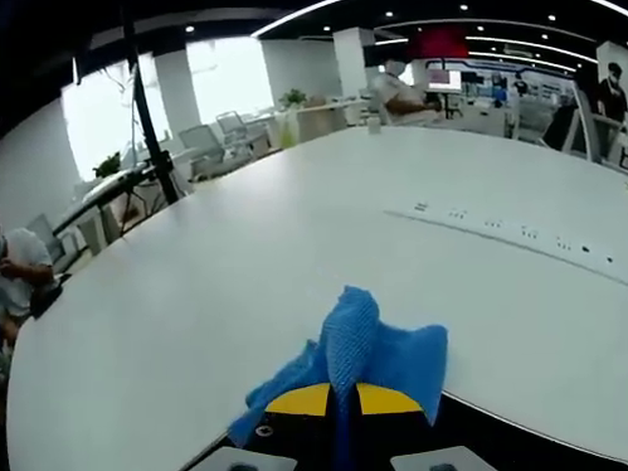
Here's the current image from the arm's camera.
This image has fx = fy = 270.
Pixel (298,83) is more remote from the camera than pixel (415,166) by 4.6 m.
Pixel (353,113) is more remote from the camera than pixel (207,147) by 1.6 m.
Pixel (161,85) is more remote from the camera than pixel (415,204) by 3.0 m.
